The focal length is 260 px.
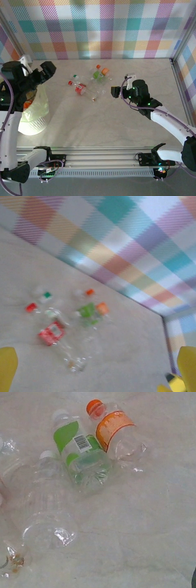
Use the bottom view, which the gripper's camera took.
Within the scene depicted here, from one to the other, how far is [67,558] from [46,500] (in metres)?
0.078

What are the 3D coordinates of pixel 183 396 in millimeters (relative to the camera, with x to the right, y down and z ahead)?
(147, -163, 456)

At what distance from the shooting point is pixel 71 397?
0.513 metres

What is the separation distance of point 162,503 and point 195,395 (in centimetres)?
22.4

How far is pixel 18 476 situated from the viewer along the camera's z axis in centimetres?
36.0

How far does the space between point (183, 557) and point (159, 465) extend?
0.135 meters

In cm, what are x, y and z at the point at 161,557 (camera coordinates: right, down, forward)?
(7.1, 7.7, 30.6)

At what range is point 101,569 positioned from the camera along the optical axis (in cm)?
30.8

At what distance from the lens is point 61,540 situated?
0.988ft

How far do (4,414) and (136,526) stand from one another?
1.243 ft

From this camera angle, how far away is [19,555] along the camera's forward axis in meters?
0.331

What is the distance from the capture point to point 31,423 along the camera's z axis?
1.605 feet

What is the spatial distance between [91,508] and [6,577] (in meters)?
0.144

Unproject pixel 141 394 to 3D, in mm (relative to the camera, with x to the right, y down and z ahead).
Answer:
(79, -176, 478)

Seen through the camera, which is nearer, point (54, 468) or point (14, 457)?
point (54, 468)

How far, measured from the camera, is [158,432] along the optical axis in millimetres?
417

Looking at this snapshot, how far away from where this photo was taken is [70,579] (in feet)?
1.003

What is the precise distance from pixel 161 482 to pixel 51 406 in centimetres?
28.1

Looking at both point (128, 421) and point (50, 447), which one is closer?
point (128, 421)

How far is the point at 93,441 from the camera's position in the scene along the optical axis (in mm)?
354

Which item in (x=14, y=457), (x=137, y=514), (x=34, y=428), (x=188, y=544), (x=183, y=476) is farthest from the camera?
(x=34, y=428)

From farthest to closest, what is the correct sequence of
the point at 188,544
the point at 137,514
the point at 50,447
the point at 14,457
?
the point at 50,447
the point at 14,457
the point at 137,514
the point at 188,544

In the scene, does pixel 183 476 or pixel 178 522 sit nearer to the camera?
pixel 178 522
